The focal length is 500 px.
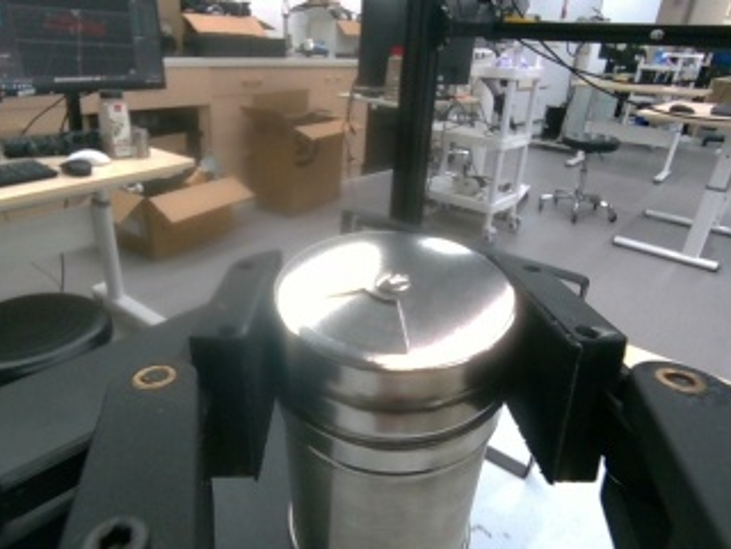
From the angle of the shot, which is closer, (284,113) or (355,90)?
(355,90)

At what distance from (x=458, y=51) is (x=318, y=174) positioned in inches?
39.67

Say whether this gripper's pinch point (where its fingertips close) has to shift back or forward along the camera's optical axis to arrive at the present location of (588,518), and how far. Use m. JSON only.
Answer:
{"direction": "forward", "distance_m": 0.273}

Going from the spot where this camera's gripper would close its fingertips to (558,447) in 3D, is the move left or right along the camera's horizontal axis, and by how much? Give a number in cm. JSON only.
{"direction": "right", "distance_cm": 2.6}

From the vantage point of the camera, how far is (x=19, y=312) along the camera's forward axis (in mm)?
982

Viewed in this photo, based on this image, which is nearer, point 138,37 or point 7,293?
point 138,37

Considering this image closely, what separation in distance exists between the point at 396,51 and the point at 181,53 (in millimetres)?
1230

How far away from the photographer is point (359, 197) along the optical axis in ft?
10.363

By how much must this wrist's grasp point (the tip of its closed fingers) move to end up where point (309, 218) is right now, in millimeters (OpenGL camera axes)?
(-325, 326, -2705)

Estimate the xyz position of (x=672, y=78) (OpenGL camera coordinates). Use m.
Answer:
(3.191, 2.037, -5.350)

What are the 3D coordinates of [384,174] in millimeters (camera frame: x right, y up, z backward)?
(137, 731, -3674)

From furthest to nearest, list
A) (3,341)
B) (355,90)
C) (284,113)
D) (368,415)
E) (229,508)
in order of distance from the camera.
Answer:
(284,113)
(355,90)
(3,341)
(229,508)
(368,415)

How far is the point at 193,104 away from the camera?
251.7 centimetres

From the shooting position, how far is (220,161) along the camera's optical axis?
2.728 m

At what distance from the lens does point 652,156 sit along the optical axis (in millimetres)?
5046

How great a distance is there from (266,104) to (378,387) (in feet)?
9.676

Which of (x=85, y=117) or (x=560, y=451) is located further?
(x=85, y=117)

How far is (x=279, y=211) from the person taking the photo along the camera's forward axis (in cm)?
285.2

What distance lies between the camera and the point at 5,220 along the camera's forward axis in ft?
5.152

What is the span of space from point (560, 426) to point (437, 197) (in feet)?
9.420

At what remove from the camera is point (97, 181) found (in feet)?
3.890

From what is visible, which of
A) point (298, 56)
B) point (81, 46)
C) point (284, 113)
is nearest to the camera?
point (81, 46)

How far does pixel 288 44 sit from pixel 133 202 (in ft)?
5.068

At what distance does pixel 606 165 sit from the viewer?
456.5 centimetres

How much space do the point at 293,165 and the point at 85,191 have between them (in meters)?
1.578

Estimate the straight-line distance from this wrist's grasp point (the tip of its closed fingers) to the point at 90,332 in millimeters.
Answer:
1009

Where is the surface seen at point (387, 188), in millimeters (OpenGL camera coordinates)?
(141, 578, -3376)
